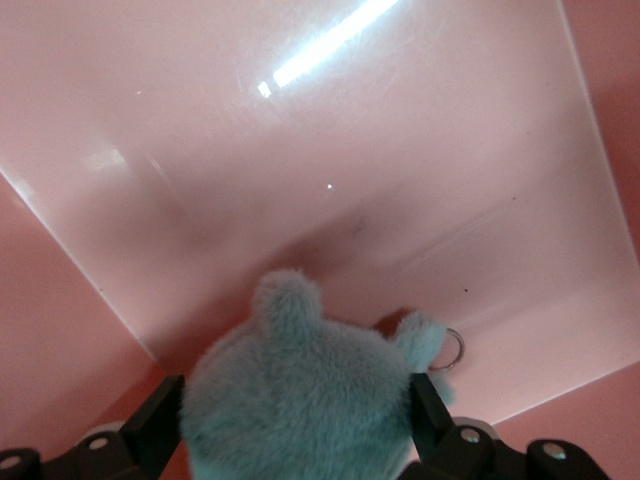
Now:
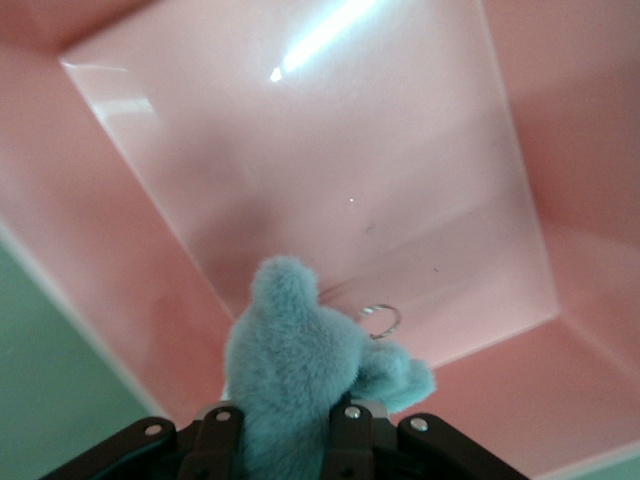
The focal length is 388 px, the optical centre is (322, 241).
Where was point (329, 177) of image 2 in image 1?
[289, 152]
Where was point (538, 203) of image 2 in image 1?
[625, 174]
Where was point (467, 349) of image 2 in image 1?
[520, 406]
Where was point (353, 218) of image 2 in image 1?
[332, 215]
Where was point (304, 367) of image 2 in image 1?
moved
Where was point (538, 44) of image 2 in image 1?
out of view
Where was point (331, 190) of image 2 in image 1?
[294, 172]
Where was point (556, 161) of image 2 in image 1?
out of view
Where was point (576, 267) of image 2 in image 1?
out of view
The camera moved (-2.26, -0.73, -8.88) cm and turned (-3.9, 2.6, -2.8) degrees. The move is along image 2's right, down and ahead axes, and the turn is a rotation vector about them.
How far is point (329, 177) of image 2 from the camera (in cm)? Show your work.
Match in image 1: (289, 152)
Lens distortion: small
With the camera's turn undone = (289, 152) rotated by (3.9, -2.6, 2.8) degrees = (276, 121)
Parallax in y = 121 − 177 = -56 px
Pixels from centre = 121 − 241 = -120 px
Depth = (focal length × move down − pixels from centre × move ahead) ÷ parallax = (388 × (-0.73) − (-120) × (-8.88)) ÷ (-56) = (-283.24 − 1065.6) ÷ (-56) = -1348.84 ÷ (-56) = 24.1 cm
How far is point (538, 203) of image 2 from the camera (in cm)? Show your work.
Match in image 1: (625, 174)
Lens distortion: small
With the camera's turn undone = (625, 174) rotated by (3.9, -2.6, 2.8) degrees = (605, 163)
Parallax in x = 605 − 538 = 67 px
Pixels from centre = 605 − 322 = 283 px
Depth = (focal length × move right − pixels from centre × move ahead) ÷ parallax = (388 × (-2.26) − 283 × (-8.88)) ÷ 67 = (-876.88 − (-2513.04)) ÷ 67 = 1636.16 ÷ 67 = 24.4 cm
